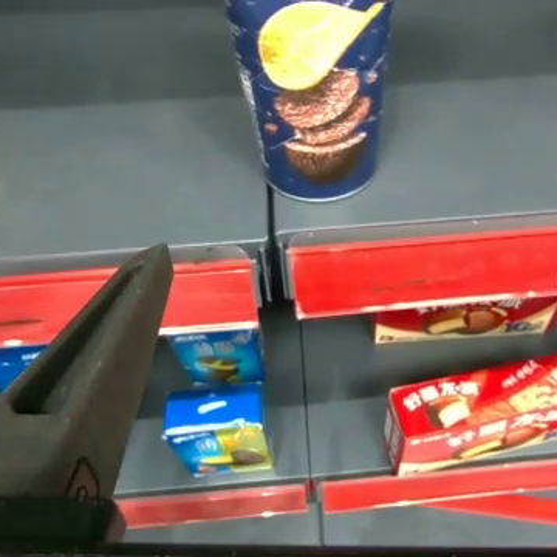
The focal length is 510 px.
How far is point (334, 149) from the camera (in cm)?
25.3
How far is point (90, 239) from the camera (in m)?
0.26
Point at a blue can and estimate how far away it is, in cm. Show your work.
Position in the image: (311, 93)
Opposite edges: (249, 101), (381, 101)
Span in pixels = 381 - 249 = 132 px
Physical span ≈ 6.3 cm
Distance from the camera = focal length × physical span / span in pixels = 510 × 6.3 / 132 = 24.3 cm
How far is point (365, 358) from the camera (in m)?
0.65
